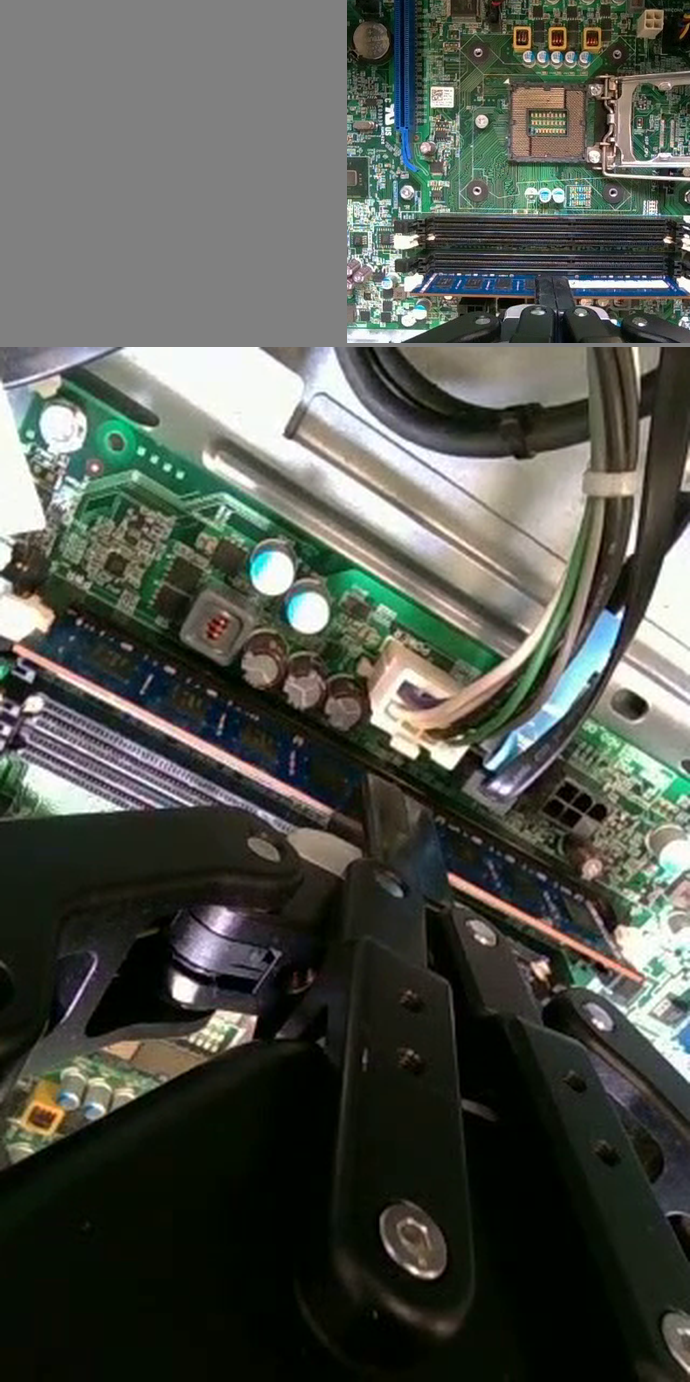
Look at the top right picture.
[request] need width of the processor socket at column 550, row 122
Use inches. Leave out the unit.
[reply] 1.6
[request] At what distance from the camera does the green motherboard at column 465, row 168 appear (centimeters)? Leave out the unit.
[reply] 19.0
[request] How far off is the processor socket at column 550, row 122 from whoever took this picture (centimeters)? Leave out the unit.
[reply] 18.7
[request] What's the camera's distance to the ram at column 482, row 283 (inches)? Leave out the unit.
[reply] 6.8
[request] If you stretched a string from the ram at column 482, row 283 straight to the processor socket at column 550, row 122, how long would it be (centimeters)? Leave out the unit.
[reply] 9.1
